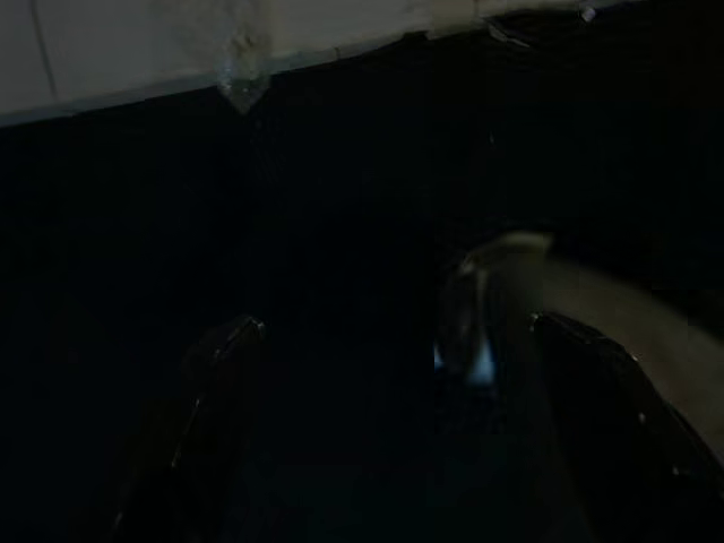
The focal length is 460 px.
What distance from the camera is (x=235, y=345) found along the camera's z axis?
0.09 m

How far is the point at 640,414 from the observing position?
0.235 feet

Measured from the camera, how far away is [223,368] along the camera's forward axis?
3.32 inches

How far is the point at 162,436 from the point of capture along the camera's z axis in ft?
0.22

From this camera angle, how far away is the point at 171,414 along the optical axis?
7.2 centimetres

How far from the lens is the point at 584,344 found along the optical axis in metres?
0.09

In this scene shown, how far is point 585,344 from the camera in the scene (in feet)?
0.29
